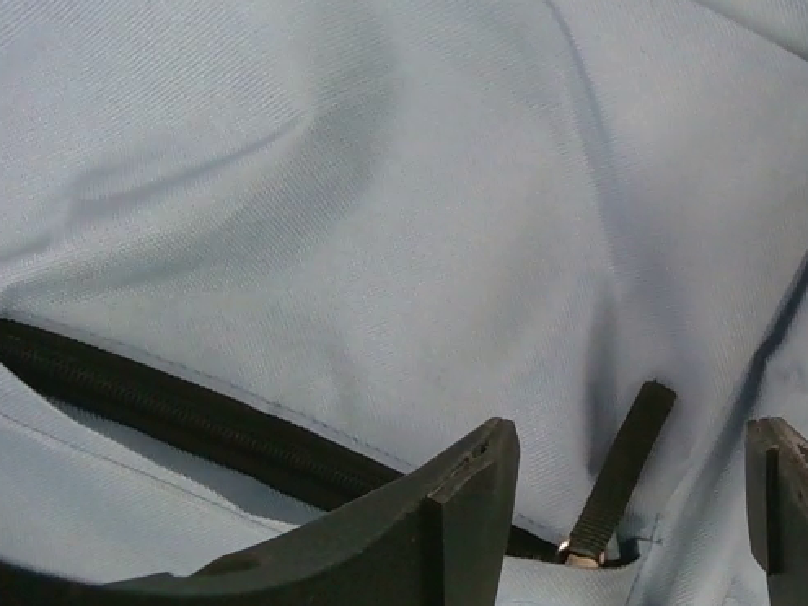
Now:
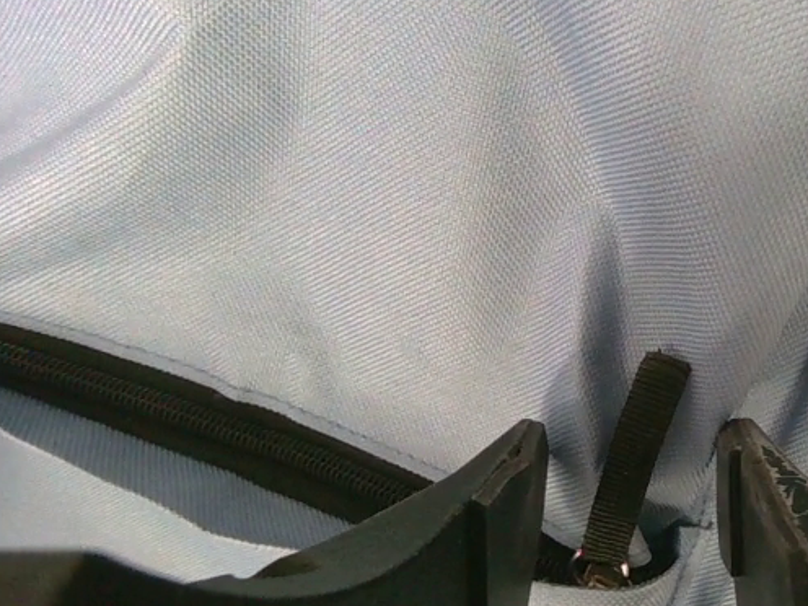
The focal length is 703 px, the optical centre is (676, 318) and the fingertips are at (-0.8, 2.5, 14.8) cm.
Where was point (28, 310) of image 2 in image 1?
[85, 324]
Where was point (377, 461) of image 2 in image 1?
[386, 471]
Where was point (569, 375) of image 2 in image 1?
[568, 400]
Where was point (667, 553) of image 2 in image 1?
[629, 554]
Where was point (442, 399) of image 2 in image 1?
[451, 419]
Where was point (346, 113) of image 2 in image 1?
[414, 187]
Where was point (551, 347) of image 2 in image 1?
[554, 378]
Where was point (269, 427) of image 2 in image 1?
[290, 439]
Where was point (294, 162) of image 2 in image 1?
[362, 220]
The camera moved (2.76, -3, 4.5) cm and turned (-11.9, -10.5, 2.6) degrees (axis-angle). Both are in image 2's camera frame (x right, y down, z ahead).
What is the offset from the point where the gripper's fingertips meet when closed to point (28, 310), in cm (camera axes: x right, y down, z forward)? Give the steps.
Match in image 1: (85, 324)
Lens distortion: small
Corrected for the turn = (85, 324) rotated by (11.9, 10.5, -2.6) degrees = (268, 206)
Parallax in x = 268 - 28 = 240 px
Pixels from centre = 268 - 676 = -408 px
Depth = (focal length * move right - pixels from centre * move ahead) / parallax = (703 * 2.76 - (-408) * 4.5) / 240 = (1940.28 - (-1836)) / 240 = 3776.28 / 240 = 15.7 cm
Right of the camera ~ -14.7 cm
Down from the camera ~ -0.2 cm
From the fingertips = (right, down, depth) - fingertips = (-14.7, -0.2, 15.7) - (-0.8, 2.5, 14.8) = (-13.9, -2.7, 0.9) cm
Between the fingers? no
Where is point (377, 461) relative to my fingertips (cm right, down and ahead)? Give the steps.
Match in image 1: (386, 471)
Lens distortion: small
Corrected for the turn = (386, 471) rotated by (11.9, 10.5, -2.6) degrees = (536, 327)
Parallax in x = 536 - 377 = 159 px
Pixels from centre = 536 - 676 = -140 px
Depth = (focal length * move right - pixels from centre * move ahead) / parallax = (703 * 2.76 - (-140) * 4.5) / 159 = (1940.28 - (-630)) / 159 = 2570.28 / 159 = 16.2 cm
Right of the camera = (x - centre x) * depth / focal length = (377 - 676) * 16.2 / 703 = -6.9 cm
Down from the camera = (y - centre y) * depth / focal length = (461 - 318) * 16.2 / 703 = 3.3 cm
From the fingertips = (right, down, depth) - fingertips = (-6.9, 3.3, 16.2) - (-0.8, 2.5, 14.8) = (-6.1, 0.8, 1.4) cm
Between the fingers? no
